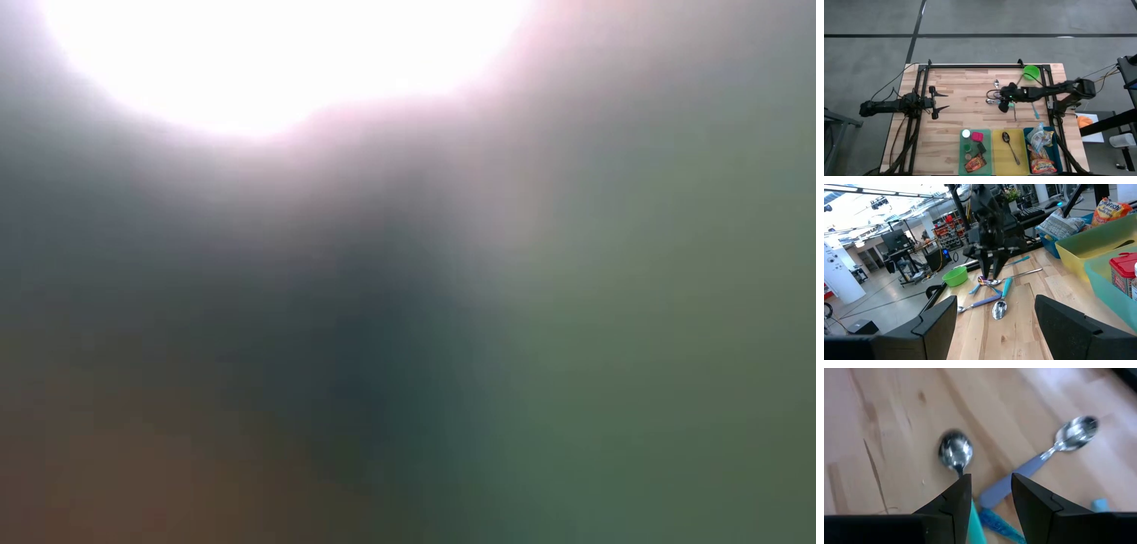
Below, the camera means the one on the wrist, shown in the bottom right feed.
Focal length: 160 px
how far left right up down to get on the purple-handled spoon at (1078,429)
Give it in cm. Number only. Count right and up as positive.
(11.9, 1.5)

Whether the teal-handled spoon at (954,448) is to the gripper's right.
no

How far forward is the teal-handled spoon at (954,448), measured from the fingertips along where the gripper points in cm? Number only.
8.5

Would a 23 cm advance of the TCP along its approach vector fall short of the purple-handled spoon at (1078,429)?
no

